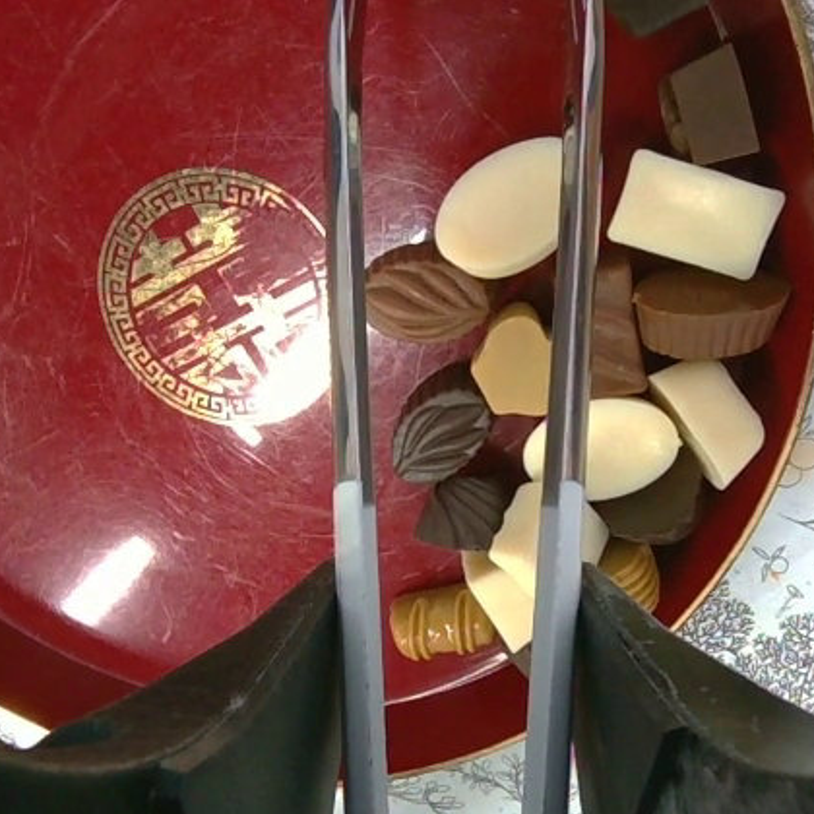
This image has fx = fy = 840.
A grasp on the chocolate seen at x=440, y=433 requires a jaw opening of about 3.2 centimeters.
Taking depth into account, the red plate seen at x=18, y=173 and the gold-brown emblem seen at x=212, y=249 are 5.4 centimeters apart.
